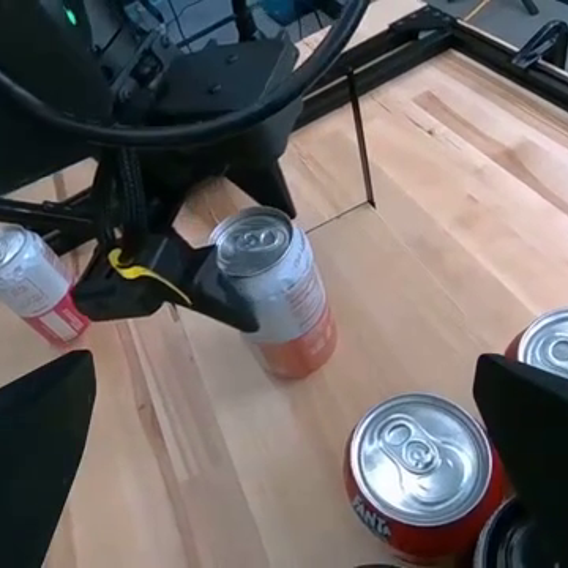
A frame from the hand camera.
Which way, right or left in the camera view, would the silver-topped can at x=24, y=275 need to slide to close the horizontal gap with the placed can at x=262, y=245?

right

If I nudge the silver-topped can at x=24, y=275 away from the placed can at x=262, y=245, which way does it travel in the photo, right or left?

left

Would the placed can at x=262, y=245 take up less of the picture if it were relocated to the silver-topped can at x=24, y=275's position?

yes

